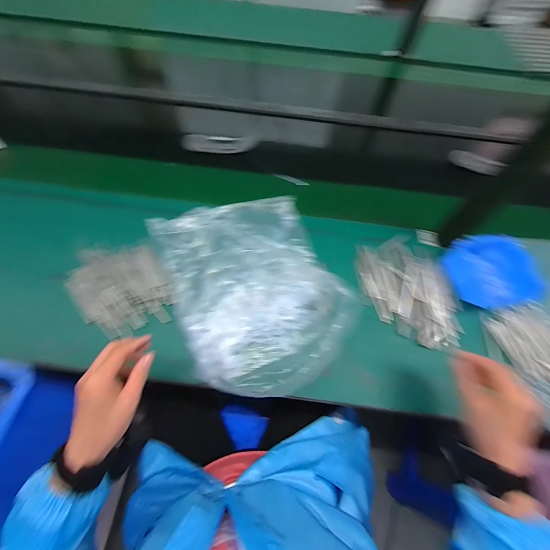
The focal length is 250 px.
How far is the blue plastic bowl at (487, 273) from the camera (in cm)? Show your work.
Edges: (445, 272), (540, 273)
Actual span ≈ 19.4 cm
Apparent span = √((540 − 445)² + (273 − 272)²) = 95 px
Depth = focal length × actual span / apparent span = 250 × 19.4 / 95 = 51.1 cm
